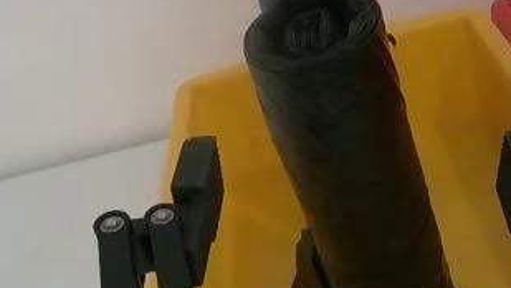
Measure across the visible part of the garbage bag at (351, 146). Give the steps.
Real size: about 4.1 cm
Edge pixels: (284, 165), (410, 131)
Size in the image = sqrt((410 - 284)^2 + (165 - 131)^2) = 131 px
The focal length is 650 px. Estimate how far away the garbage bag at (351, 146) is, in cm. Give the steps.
Distance from the camera = focal length * real size / size in the image = 650 * 4.1 / 131 = 20.3 cm
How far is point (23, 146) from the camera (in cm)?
49.7
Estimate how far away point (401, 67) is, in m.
0.42
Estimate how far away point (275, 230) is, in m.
0.39
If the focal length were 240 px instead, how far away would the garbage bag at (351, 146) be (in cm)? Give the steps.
Distance from the camera = focal length * real size / size in the image = 240 * 4.1 / 131 = 7.5 cm
